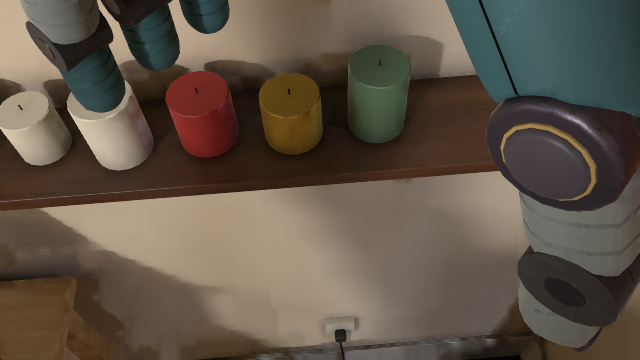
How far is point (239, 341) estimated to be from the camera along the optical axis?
4.765 feet

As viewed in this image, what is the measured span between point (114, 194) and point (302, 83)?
246 mm

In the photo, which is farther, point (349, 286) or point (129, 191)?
point (349, 286)

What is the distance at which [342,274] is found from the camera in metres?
1.172

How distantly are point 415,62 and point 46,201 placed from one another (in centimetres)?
46.4

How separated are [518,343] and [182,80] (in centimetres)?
132.4

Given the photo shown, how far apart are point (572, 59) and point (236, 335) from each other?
139.0cm

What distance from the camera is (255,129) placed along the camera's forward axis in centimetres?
67.9

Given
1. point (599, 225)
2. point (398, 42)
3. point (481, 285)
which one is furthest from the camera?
point (481, 285)

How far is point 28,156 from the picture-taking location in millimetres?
646

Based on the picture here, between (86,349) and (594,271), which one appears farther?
(86,349)

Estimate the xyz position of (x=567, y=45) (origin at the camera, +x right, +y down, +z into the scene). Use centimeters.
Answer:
(5.0, -2.7, 11.4)

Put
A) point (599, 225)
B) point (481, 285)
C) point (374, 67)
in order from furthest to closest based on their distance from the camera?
1. point (481, 285)
2. point (374, 67)
3. point (599, 225)

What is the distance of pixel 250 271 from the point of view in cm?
113.0

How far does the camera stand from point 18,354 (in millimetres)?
961

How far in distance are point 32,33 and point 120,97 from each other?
49 mm

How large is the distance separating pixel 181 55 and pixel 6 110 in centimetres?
20.1

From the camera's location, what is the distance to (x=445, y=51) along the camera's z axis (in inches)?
26.92

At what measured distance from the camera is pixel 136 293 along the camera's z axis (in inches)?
46.26

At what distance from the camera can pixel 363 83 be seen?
58.9 centimetres

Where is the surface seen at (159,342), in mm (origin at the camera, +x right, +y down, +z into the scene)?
(-404, 409, 1417)

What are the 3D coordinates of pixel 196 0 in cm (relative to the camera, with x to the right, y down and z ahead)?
(-6.4, -9.2, 29.0)

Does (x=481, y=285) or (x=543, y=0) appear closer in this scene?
(x=543, y=0)
